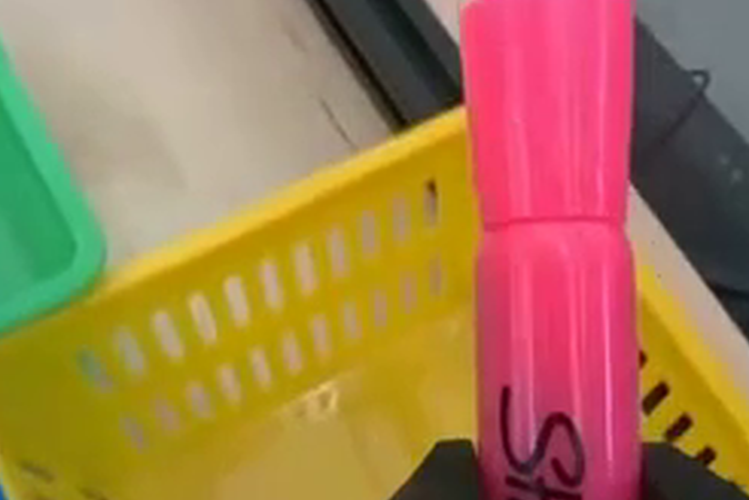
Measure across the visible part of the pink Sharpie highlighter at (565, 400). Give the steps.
Real span: about 1.5 cm
Opposite edges: (478, 403), (633, 399)
Span in pixels = sqrt((633 - 478)^2 + (403 - 399)^2) = 155 px
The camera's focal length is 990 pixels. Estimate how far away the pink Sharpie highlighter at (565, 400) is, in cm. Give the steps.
Distance = focal length * real span / span in pixels = 990 * 1.5 / 155 = 9.6 cm
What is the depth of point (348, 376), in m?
0.219
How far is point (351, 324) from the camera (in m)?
0.209
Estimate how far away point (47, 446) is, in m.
0.176
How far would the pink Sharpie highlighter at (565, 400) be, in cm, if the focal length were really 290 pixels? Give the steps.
Distance = focal length * real span / span in pixels = 290 * 1.5 / 155 = 2.8 cm
